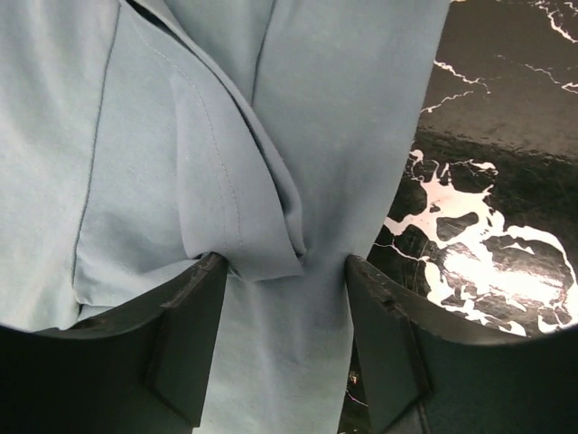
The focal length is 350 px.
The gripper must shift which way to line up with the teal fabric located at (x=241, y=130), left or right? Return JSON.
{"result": "left"}
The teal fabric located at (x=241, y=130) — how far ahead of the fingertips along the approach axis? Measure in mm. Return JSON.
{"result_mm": 49}
